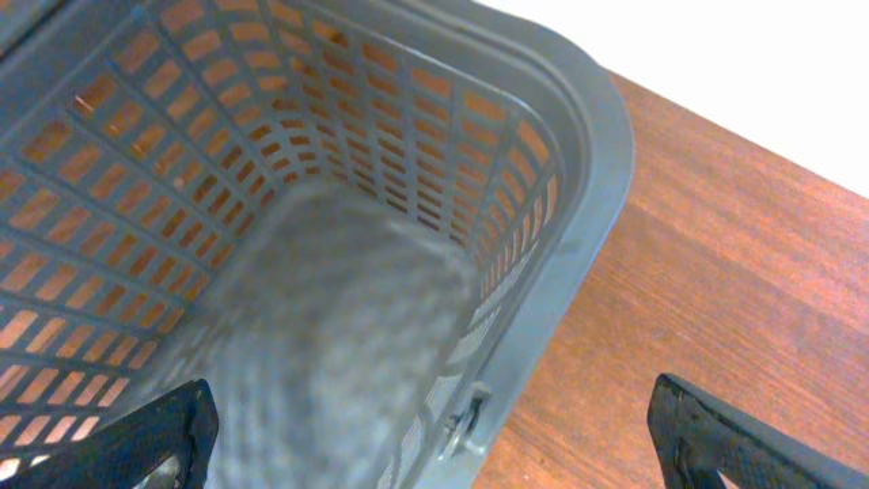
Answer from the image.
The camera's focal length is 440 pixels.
**Advance the TCP 20 cm along its approach direction: would it remain short of the grey basket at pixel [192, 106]? Format: JSON**
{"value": true}

**Could you tell me how far to the left or right the grey basket is from the fingers in centimeters? Format: JSON Positive means right.**
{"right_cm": -18.0}

